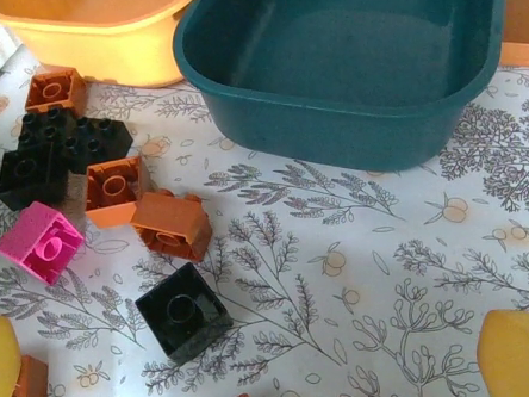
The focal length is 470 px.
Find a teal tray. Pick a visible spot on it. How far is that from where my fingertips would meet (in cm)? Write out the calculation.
Where the fingertips would meet: at (248, 337), depth ~ 9.3 cm
Teal tray: at (335, 131), depth ~ 22.6 cm
Forward = object depth - fingertip depth = 22.6 - 9.3 = 13.3 cm
Right of the fingertips ~ 4.4 cm
Down from the fingertips ~ -5.0 cm
Straight-line distance = sqrt(forward**2 + right**2 + down**2) = sqrt(13.3**2 + 4.4**2 + (-5.0)**2) = 14.9 cm
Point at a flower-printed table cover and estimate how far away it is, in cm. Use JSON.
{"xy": [526, 185], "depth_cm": 24.2}
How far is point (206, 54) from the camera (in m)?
0.279
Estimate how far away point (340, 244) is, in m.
0.239
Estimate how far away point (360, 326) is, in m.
0.214
